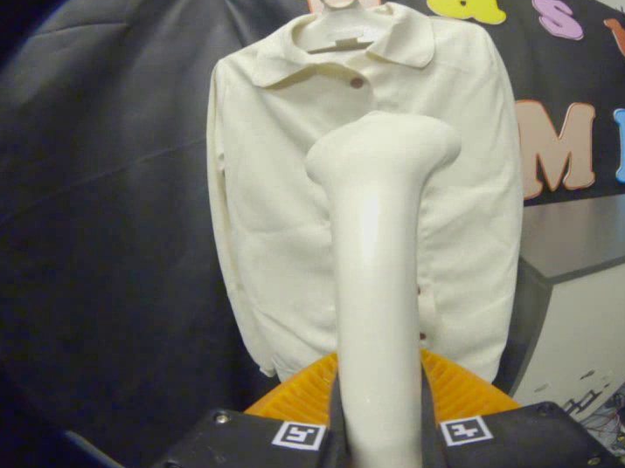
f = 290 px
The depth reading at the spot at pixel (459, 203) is 29.3 cm.
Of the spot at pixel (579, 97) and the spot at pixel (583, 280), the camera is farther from the spot at pixel (579, 97).
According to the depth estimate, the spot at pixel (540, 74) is 46.1 cm from the camera.
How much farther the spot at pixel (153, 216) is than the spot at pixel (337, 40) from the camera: 16.7 cm.
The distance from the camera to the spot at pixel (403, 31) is 25.5 cm.
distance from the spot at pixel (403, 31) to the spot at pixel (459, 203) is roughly 26.1 cm
